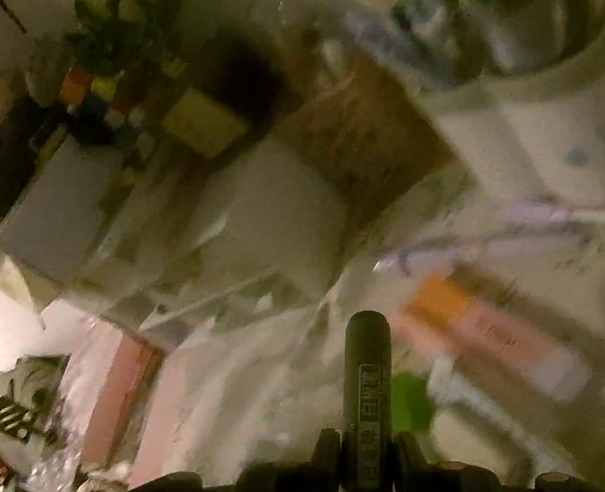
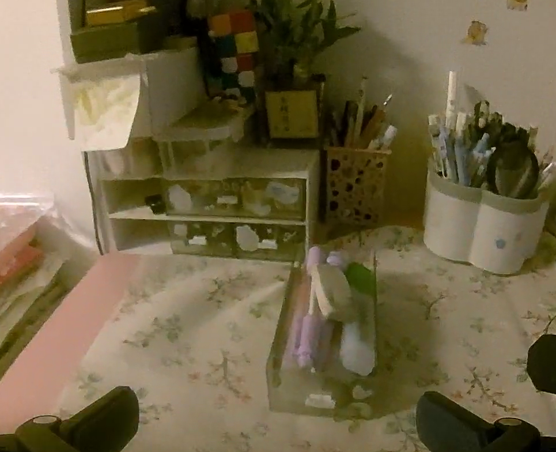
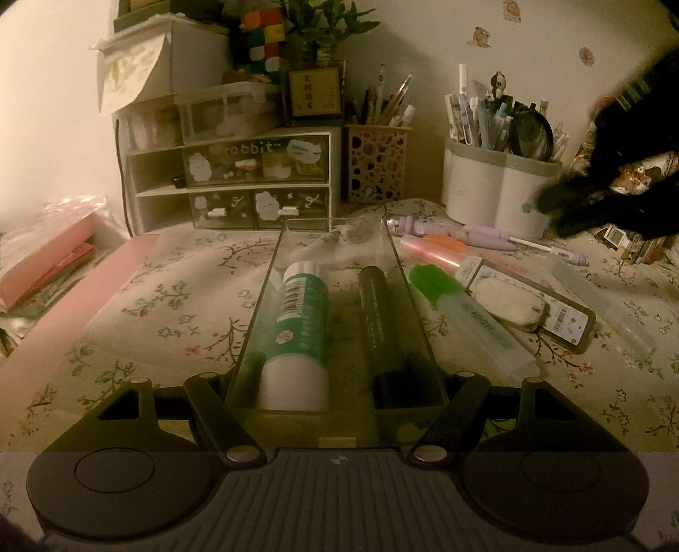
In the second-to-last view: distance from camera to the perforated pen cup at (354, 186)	19.9 in
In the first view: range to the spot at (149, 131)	14.9 in
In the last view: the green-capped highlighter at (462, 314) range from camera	7.3 in
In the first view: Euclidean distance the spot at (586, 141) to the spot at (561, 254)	2.5 in
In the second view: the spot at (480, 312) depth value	14.7 in
